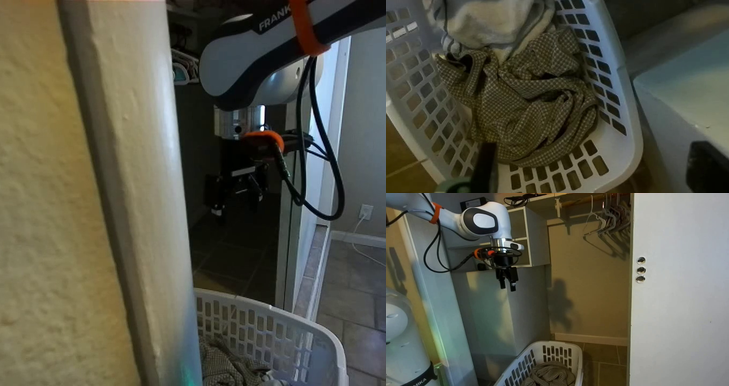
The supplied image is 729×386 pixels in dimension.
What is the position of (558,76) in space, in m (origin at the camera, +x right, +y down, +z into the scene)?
(0.003, -0.042, 0.768)

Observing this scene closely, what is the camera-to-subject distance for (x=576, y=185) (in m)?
0.744

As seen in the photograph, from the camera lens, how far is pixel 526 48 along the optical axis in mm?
759

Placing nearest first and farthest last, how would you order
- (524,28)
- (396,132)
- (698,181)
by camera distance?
(698,181) < (524,28) < (396,132)

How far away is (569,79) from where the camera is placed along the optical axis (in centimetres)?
77.2

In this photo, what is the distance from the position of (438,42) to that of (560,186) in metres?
0.406

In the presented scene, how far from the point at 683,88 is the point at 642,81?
0.317 feet

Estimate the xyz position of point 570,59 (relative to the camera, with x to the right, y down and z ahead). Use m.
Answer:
(0.026, -0.078, 0.750)

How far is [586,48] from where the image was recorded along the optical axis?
73.4 centimetres

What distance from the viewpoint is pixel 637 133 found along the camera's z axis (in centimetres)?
68.9

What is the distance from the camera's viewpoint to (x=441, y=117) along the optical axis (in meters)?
0.734

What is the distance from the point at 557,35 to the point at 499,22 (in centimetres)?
12.4

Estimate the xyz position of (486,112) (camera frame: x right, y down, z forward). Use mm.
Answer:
(-158, 35, 778)

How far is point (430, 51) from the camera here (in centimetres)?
74.6

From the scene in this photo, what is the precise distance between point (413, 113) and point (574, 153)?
0.368 metres

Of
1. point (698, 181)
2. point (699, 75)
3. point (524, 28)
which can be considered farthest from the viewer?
point (524, 28)

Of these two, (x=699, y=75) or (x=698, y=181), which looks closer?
(x=698, y=181)

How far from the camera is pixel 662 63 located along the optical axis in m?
0.659

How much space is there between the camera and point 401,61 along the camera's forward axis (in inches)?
24.97

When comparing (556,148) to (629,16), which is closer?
(556,148)

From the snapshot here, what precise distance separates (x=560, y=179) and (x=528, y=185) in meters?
0.073

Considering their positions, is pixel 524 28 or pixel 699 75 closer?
pixel 699 75

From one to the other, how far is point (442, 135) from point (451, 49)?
0.180 m
